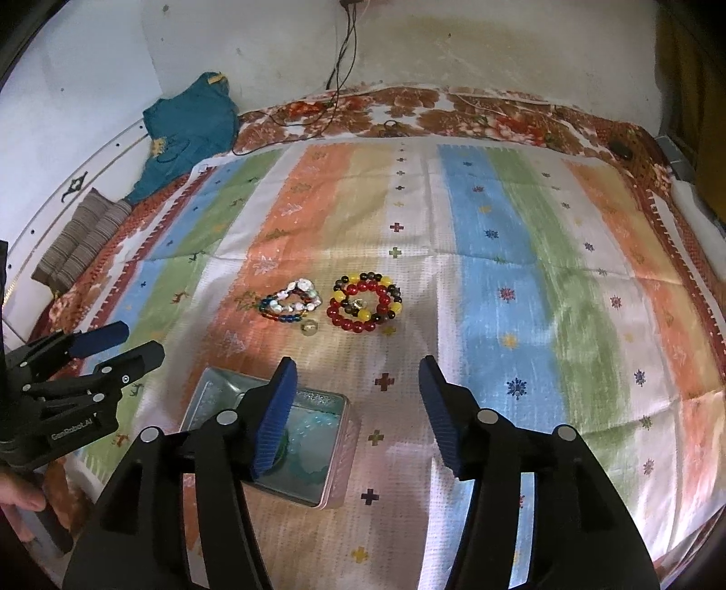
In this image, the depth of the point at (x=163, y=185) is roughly 683 mm.
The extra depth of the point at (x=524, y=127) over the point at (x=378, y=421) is 345 mm.
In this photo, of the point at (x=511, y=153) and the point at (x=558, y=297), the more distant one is the point at (x=511, y=153).
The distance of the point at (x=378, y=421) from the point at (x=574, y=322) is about 261 mm.
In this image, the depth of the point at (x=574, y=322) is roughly 270 mm.
